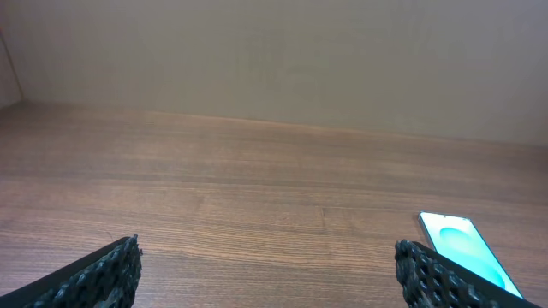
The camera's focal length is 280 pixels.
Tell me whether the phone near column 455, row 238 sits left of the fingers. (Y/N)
N

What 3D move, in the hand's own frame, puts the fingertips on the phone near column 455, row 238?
22.8cm to the right / 17.3cm down / 19.3cm forward

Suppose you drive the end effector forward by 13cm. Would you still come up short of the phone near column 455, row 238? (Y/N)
Y

